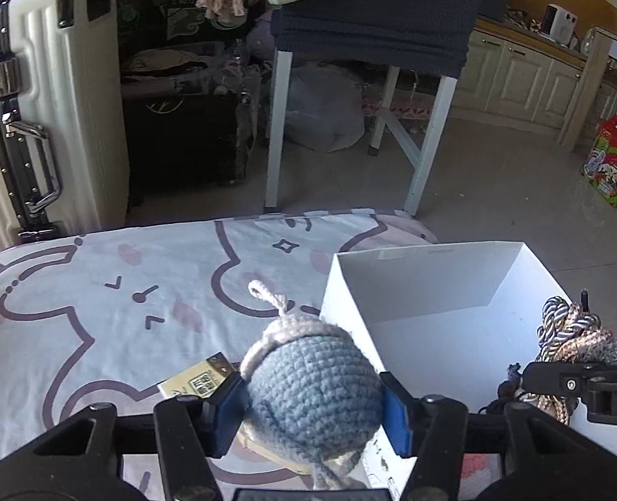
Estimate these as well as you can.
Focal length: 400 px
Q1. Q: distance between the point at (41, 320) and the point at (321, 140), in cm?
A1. 92.5

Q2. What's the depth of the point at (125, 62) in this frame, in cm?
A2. 95.0

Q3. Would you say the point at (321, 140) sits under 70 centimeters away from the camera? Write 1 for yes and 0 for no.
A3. 0

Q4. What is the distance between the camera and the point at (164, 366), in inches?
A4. 15.0

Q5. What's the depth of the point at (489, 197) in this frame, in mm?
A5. 1120

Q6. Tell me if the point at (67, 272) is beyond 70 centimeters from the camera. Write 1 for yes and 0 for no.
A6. 0

